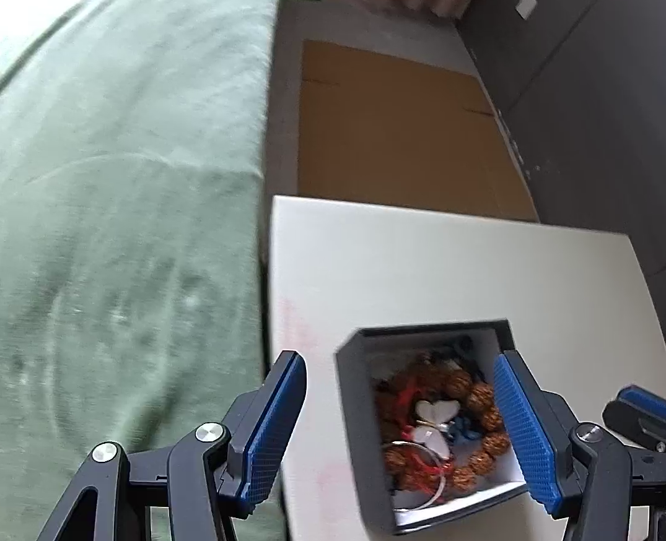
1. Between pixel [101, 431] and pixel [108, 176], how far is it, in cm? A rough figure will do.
Approximately 19 cm.
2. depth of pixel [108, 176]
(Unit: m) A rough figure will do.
Somewhere near 0.26 m.
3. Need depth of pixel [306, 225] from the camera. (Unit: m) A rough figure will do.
I'd say 0.28 m.
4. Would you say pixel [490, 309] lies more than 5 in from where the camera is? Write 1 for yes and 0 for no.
1
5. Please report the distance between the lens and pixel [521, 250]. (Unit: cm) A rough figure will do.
Maybe 33 cm.
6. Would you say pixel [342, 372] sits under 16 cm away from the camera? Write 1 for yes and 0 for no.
0
